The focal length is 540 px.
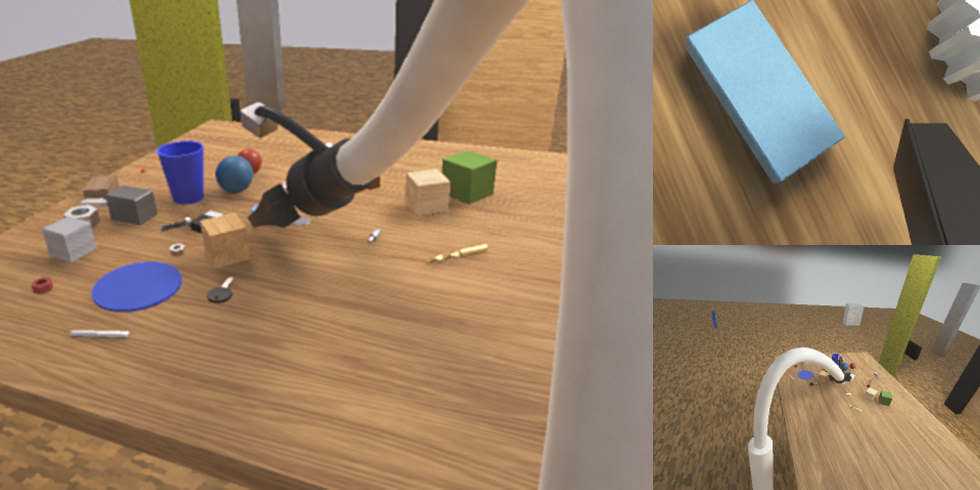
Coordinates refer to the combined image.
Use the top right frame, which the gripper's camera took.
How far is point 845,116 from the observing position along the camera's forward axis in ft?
0.48

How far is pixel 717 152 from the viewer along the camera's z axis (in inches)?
5.31

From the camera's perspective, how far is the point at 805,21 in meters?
0.15

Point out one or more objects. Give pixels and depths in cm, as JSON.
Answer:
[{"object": "block", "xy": [763, 91], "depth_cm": 13.0}]

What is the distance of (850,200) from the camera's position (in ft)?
0.47

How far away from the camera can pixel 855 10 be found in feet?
0.50
